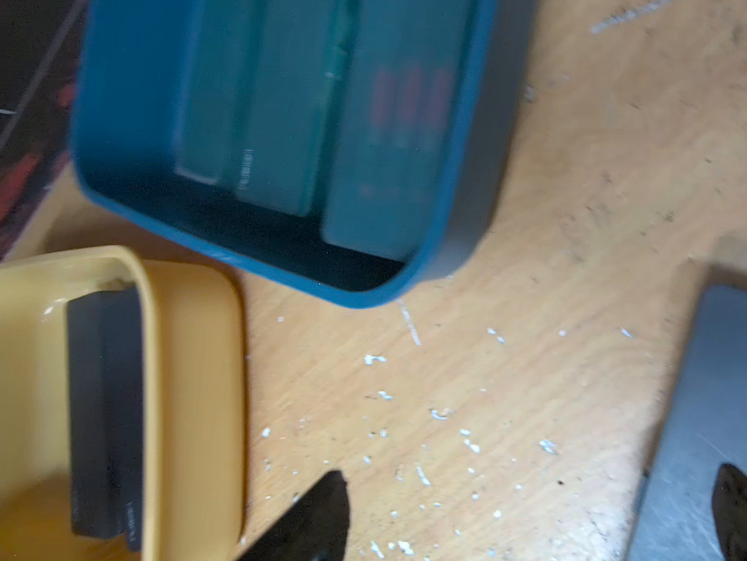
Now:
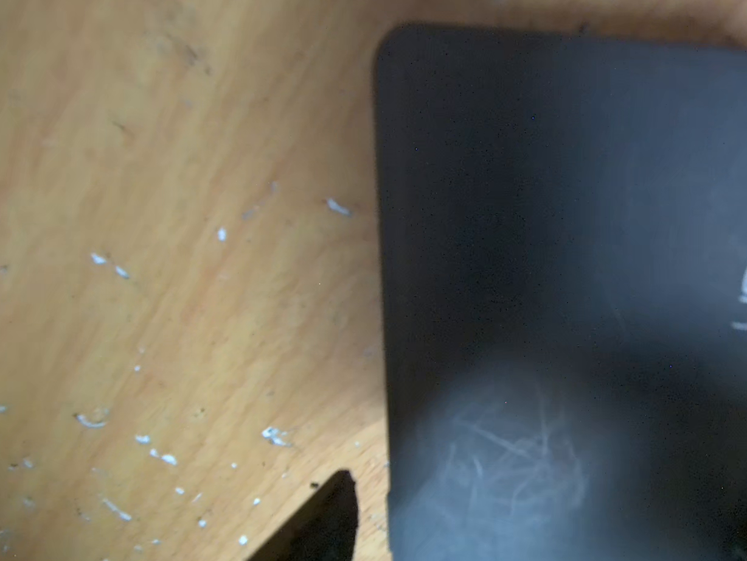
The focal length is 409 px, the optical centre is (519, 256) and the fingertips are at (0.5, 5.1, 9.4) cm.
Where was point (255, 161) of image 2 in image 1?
[593, 305]
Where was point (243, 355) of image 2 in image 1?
[548, 394]
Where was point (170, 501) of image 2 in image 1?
[461, 477]
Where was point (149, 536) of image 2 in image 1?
[434, 499]
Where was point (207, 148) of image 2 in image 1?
[571, 295]
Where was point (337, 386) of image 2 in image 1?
[596, 423]
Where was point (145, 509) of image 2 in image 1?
[441, 479]
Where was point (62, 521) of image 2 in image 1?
[381, 477]
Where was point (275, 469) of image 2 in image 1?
[538, 467]
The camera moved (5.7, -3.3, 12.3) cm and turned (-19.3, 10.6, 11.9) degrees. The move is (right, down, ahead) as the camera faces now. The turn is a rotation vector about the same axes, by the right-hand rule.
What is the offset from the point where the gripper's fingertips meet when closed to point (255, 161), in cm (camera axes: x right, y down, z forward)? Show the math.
Same point in image 1: (593, 305)
Lens distortion: small
Corrected for the turn = (593, 305) rotated by (19.3, -10.6, -11.9) degrees = (511, 158)
Disparity in x = 511 - 255 = 256 px
Pixels from centre = 511 - 519 = -8 px
Depth = (focal length * move right - pixels from centre * move ahead) / disparity = (409 * 5.7 - (-8) * 12.3) / 256 = (2331.3 - (-98.4)) / 256 = 2429.7 / 256 = 9.5 cm
Right of the camera = (x - centre x) * depth / focal length = (255 - 519) * 9.5 / 409 = -6.1 cm
Down from the camera = (y - centre y) * depth / focal length = (161 - 256) * 9.5 / 409 = -2.2 cm
Offset = (right, down, depth) - fingertips = (-6.1, -2.2, 9.5) - (0.5, 5.1, 9.4) = (-6.6, -7.3, 0.1) cm
Would closing now pinch that exact spot? no
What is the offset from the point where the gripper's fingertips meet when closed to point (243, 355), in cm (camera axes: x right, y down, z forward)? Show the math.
Same point in image 1: (548, 394)
Lens distortion: small
Corrected for the turn = (548, 394) rotated by (19.3, -10.6, -11.9) degrees = (485, 251)
Disparity in x = 485 - 243 = 242 px
Pixels from centre = 485 - 519 = -34 px
Depth = (focal length * move right - pixels from centre * move ahead) / disparity = (409 * 5.7 - (-34) * 12.3) / 242 = (2331.3 - (-418.2)) / 242 = 2749.5 / 242 = 11.4 cm
Right of the camera: about -7.7 cm
Down from the camera: about 2.6 cm
Offset = (right, down, depth) - fingertips = (-7.7, 2.6, 11.4) - (0.5, 5.1, 9.4) = (-8.2, -2.5, 2.0) cm
Would closing now pinch that exact spot? no
